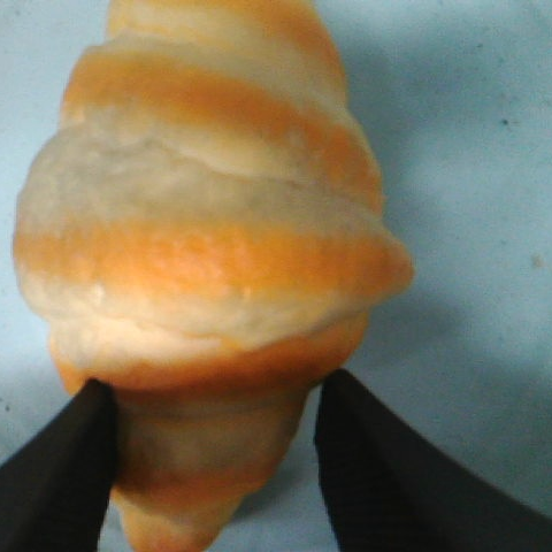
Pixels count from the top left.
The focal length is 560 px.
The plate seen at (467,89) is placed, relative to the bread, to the right in this shot.
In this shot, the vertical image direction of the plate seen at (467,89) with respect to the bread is up.
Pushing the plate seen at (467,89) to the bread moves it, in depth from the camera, closer
